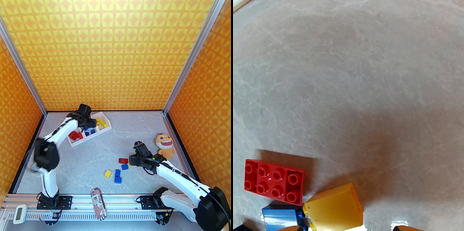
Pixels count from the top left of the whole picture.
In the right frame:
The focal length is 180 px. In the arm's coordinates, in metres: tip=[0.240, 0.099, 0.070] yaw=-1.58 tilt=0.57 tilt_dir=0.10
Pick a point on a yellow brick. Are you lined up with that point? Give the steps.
Yellow brick: pixel (334, 210)
Going straight down, the gripper lands at: (349, 209)
Error right in the picture ≈ -0.012 m
Error up in the picture ≈ 0.000 m
Picture right, in the arm's axes = (cos(yaw), sin(yaw)) = (cos(-1.58), sin(-1.58)) = (-0.009, -1.000)
Picture up, in the arm's axes = (-sin(yaw), cos(yaw)) = (1.000, -0.009)
Move = error right · picture right + error up · picture up = -0.012 · (-0.009, -1.000) + 0.000 · (1.000, -0.009) = (0.000, 0.012) m
Goal = tip + move = (0.240, 0.099) + (0.000, 0.012) = (0.240, 0.111) m
Length of the move = √(0.000² + 0.012²) = 0.012 m
Lined up (within 0.02 m)? 0.012 < 0.02, so yes
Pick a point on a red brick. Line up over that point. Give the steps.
Red brick: pixel (274, 184)
Going straight down, the gripper lands at: (349, 209)
Error right in the picture ≈ -0.069 m
Error up in the picture ≈ 0.015 m
Picture right, in the arm's axes = (cos(yaw), sin(yaw)) = (cos(-1.58), sin(-1.58)) = (-0.009, -1.000)
Picture up, in the arm's axes = (-sin(yaw), cos(yaw)) = (1.000, -0.009)
Move = error right · picture right + error up · picture up = -0.069 · (-0.009, -1.000) + 0.015 · (1.000, -0.009) = (0.016, 0.069) m
Goal = tip + move = (0.240, 0.099) + (0.016, 0.069) = (0.256, 0.168) m
Length of the move = √(0.016² + 0.069²) = 0.071 m
Lined up to begin with (within 0.02 m)? 0.071 ≥ 0.02, so no
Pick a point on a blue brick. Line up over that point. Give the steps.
Blue brick: pixel (281, 219)
Going straight down, the gripper lands at: (349, 209)
Error right in the picture ≈ -0.066 m
Error up in the picture ≈ -0.020 m
Picture right, in the arm's axes = (cos(yaw), sin(yaw)) = (cos(-1.58), sin(-1.58)) = (-0.009, -1.000)
Picture up, in the arm's axes = (-sin(yaw), cos(yaw)) = (1.000, -0.009)
Move = error right · picture right + error up · picture up = -0.066 · (-0.009, -1.000) + (-0.020) · (1.000, -0.009) = (-0.019, 0.066) m
Goal = tip + move = (0.240, 0.099) + (-0.019, 0.066) = (0.221, 0.165) m
Length of the move = √((-0.019)² + 0.066²) = 0.069 m
Lined up to begin with (within 0.02 m)? 0.069 ≥ 0.02, so no
